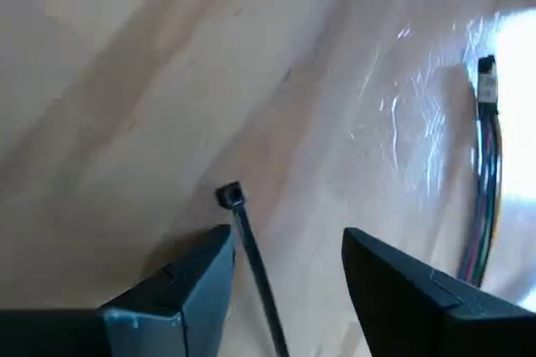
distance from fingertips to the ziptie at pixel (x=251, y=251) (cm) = 1.4
